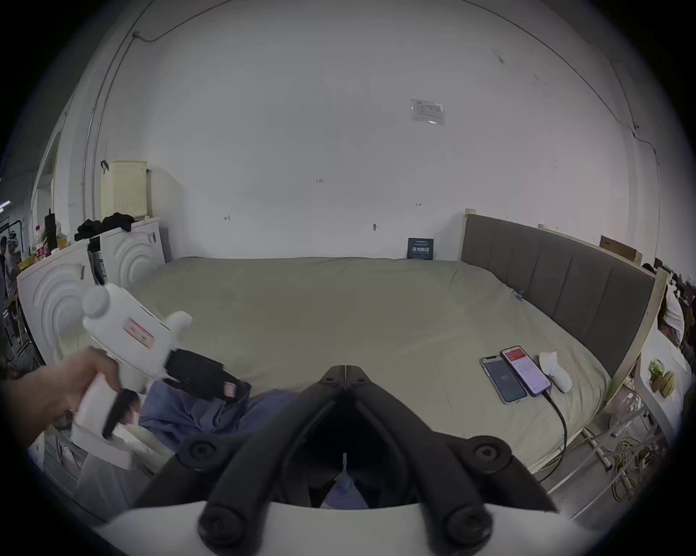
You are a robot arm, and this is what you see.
<question>How long would a straight line from point column 433, row 253 to point column 404, row 215 be, in feet?</question>
<answer>About 1.1 ft.</answer>
<question>So how much further back is point column 365, row 227 than point column 484, row 304, then, in feet?</question>
<answer>About 2.0 ft.</answer>
<question>What's the z-distance of point column 397, row 244 from the camera, in feet?</question>
<answer>About 4.2 ft.</answer>
<question>Looking at this photo, what's the depth of point column 404, row 215, in feet?</question>
<answer>About 4.0 ft.</answer>
<question>I need to know if point column 252, row 240 is closer than 8 ft to the camera. Answer yes or no.</question>
<answer>Yes.</answer>
<question>What distance is point column 433, row 253 from the camera at, in feet?</question>
<answer>About 4.2 ft.</answer>
<question>For this image, determine the depth of point column 304, row 101. (in feet)</question>
<answer>About 3.1 ft.</answer>
